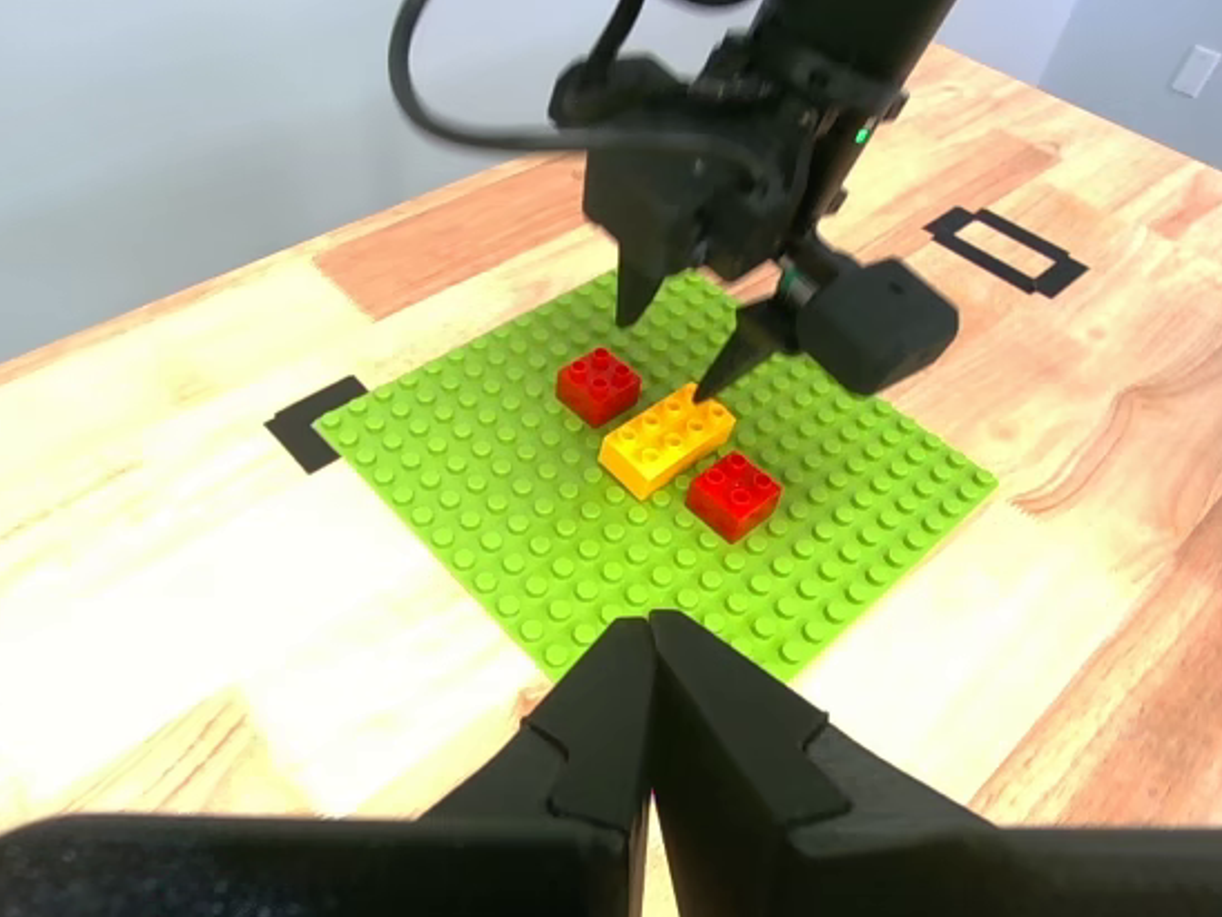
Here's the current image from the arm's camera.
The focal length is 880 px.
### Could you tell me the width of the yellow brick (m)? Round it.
0.04

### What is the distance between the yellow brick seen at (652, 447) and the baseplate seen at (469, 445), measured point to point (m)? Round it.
0.09

